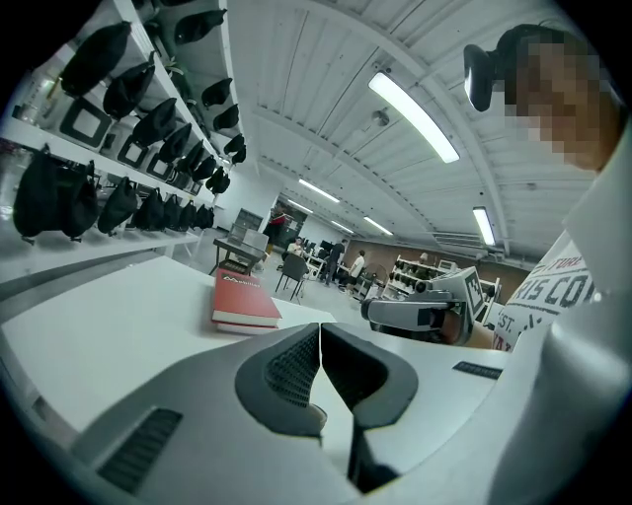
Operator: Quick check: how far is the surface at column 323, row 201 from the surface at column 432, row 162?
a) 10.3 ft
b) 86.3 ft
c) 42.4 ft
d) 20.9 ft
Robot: a
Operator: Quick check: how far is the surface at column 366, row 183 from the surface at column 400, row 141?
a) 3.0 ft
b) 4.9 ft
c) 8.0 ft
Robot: b
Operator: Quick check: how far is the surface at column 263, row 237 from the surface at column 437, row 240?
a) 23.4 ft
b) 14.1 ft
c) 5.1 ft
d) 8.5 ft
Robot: b
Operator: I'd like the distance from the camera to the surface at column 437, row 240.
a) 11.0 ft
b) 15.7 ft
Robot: a
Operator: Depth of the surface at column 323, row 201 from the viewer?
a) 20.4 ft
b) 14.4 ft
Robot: b
